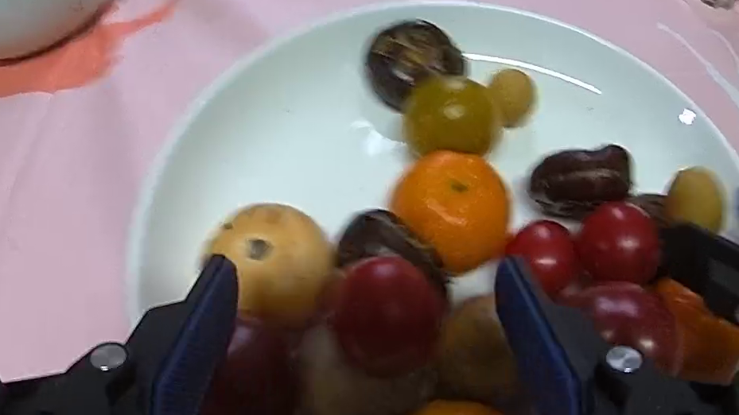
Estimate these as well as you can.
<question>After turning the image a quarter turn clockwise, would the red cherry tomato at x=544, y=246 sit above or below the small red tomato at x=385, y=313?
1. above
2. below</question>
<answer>2</answer>
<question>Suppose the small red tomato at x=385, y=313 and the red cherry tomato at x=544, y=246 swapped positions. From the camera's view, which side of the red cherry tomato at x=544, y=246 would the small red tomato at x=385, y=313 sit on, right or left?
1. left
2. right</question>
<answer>2</answer>
